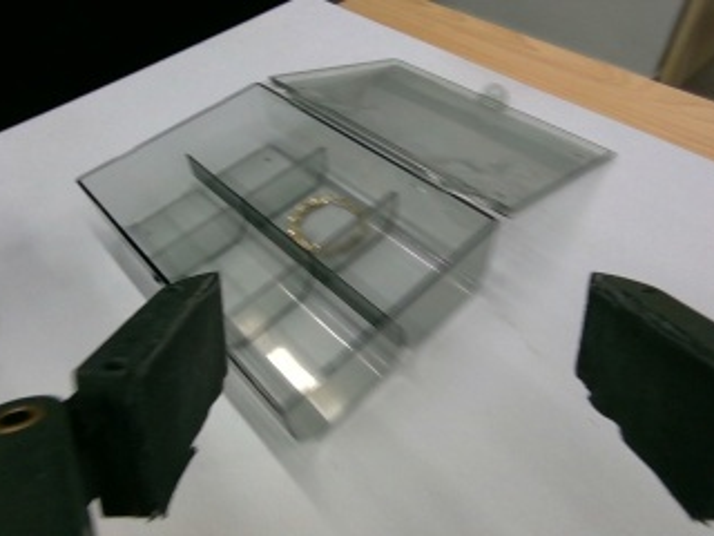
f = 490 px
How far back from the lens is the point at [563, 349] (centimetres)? The camera is 21.7 cm from the point at [563, 349].
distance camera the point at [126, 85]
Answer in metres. 0.399 m from the camera.
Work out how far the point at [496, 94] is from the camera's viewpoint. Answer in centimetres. Estimated at 33.5 cm.
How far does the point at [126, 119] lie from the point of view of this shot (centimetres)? It's about 36.8 cm away.
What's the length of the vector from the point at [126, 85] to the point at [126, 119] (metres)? Around 0.050 m, point to point.
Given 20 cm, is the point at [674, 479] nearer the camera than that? Yes.
